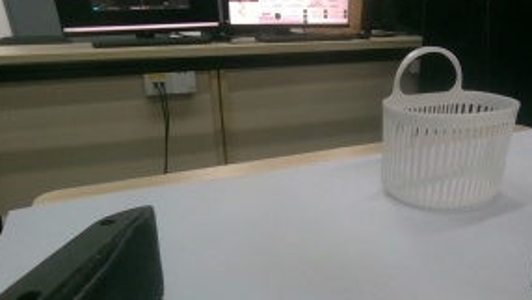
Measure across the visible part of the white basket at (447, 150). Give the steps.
True span ≈ 12.1 cm
Edges: (383, 116), (508, 146)
Span in pixels = √((508 - 383)² + (146 - 116)²) = 129 px
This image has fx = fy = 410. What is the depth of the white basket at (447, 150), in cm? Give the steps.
Distance = focal length · true span / span in pixels = 410 · 12.1 / 129 = 38.5 cm
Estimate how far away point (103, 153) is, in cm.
140.8
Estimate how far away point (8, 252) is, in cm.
33.2
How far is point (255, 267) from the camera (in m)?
0.309
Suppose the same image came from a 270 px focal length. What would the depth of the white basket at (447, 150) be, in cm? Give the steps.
Distance = focal length · true span / span in pixels = 270 · 12.1 / 129 = 25.3 cm
